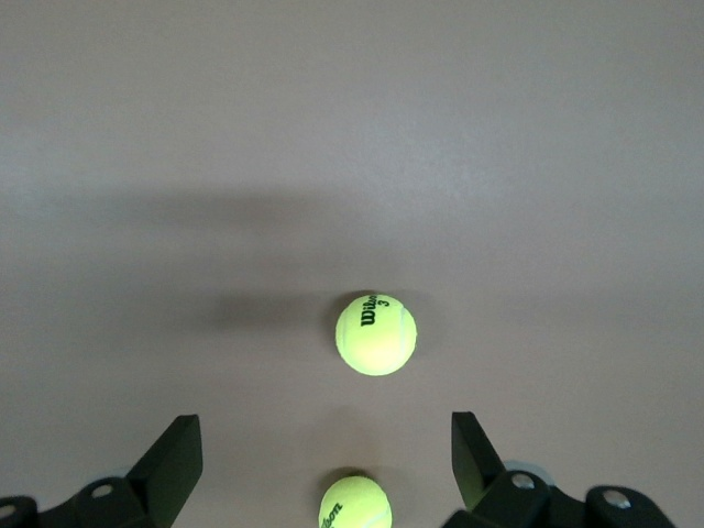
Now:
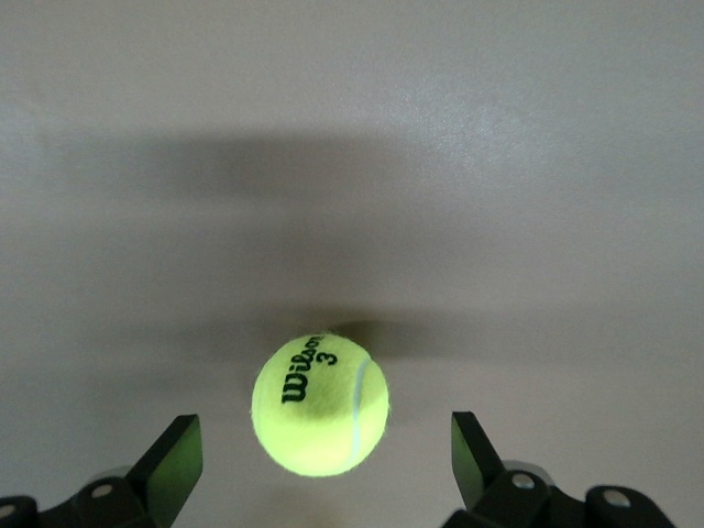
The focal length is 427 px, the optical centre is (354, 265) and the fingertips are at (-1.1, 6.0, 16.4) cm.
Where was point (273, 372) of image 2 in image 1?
[352, 311]
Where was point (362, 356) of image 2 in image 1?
[401, 304]
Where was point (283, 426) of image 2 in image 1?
[362, 339]
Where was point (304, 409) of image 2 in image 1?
[374, 329]
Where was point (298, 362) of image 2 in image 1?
[368, 305]
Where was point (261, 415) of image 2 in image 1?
[346, 335]
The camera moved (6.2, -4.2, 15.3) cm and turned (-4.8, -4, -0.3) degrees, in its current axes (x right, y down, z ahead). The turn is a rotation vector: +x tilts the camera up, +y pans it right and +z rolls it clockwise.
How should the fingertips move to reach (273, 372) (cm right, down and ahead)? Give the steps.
Match in image 1: (352, 311)
Lens distortion: small
Without the rotation = (352, 311) rotated by (4.8, 4, 0.3) degrees = (382, 275)
Shift in x = 382 - 273 = 109 px
Pixels from centre = 382 - 354 = 28 px
Depth = (focal length * move right - pixels from centre * move ahead) / shift = (427 * 6.2 - 28 * 15.3) / 109 = (2647.4 - 428.4) / 109 = 2219 / 109 = 20.4 cm
Right of the camera = (x - centre x) * depth / focal length = (273 - 354) * 20.4 / 427 = -3.9 cm
Down from the camera = (y - centre y) * depth / focal length = (372 - 265) * 20.4 / 427 = 5.1 cm
Offset = (right, down, depth) - fingertips = (-3.9, 5.1, 20.4) - (-1.1, 6.0, 16.4) = (-2.8, -0.9, 4.0) cm
Between the fingers? no
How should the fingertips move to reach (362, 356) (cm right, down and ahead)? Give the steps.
Match in image 1: (401, 304)
Lens distortion: small
Without the rotation = (401, 304) rotated by (4.8, 4, 0.3) degrees = (431, 269)
Shift in y = 269 - 356 = -87 px
Pixels from centre = 269 - 265 = 4 px
Depth = (focal length * move down - pixels from centre * move ahead) / shift = (427 * (-4.2) - 4 * 15.3) / (-87) = (-1793.4 - 61.2) / (-87) = -1854.6 / (-87) = 21.3 cm
Right of the camera = (x - centre x) * depth / focal length = (362 - 354) * 21.3 / 427 = 0.4 cm
Down from the camera = (y - centre y) * depth / focal length = (356 - 265) * 21.3 / 427 = 4.5 cm
Offset = (right, down, depth) - fingertips = (0.4, 4.5, 21.3) - (-1.1, 6.0, 16.4) = (1.5, -1.5, 4.9) cm
Between the fingers? no
